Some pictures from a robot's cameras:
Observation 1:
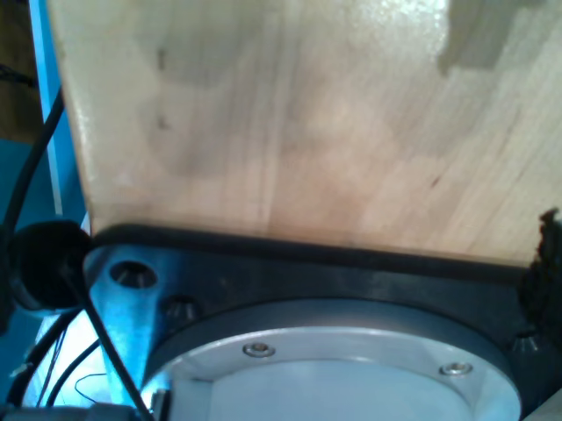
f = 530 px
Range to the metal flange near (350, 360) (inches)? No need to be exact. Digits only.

6

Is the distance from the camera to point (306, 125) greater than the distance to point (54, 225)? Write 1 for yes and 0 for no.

0

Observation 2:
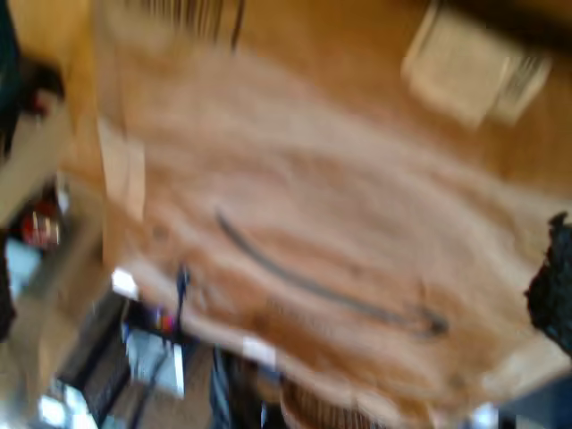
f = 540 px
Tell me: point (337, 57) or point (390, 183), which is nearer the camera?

point (337, 57)

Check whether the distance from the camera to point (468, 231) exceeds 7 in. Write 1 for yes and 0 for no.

1

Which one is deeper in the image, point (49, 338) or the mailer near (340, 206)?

point (49, 338)

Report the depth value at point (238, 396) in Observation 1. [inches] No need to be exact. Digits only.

6

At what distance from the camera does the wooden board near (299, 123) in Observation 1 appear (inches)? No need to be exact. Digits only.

4

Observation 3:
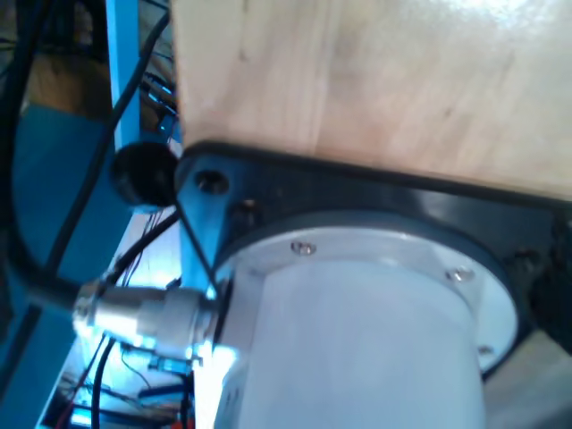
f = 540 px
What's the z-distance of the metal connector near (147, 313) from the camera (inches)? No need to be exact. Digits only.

8

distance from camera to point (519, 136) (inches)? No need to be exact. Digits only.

6

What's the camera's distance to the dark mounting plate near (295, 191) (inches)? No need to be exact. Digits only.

7

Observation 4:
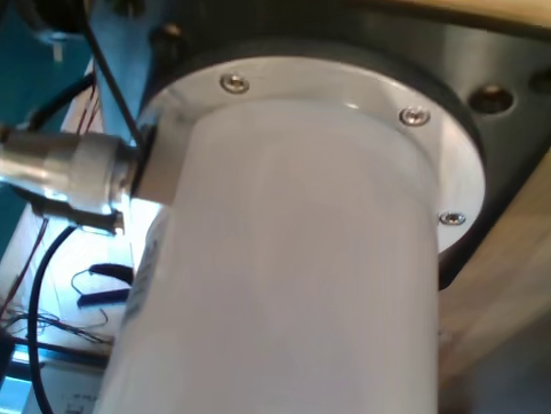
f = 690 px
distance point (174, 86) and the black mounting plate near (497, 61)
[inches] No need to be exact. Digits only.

4

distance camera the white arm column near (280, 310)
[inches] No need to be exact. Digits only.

6

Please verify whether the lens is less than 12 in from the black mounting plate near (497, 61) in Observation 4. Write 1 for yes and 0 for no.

1

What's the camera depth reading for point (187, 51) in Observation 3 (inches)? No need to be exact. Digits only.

6

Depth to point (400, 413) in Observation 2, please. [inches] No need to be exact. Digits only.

28

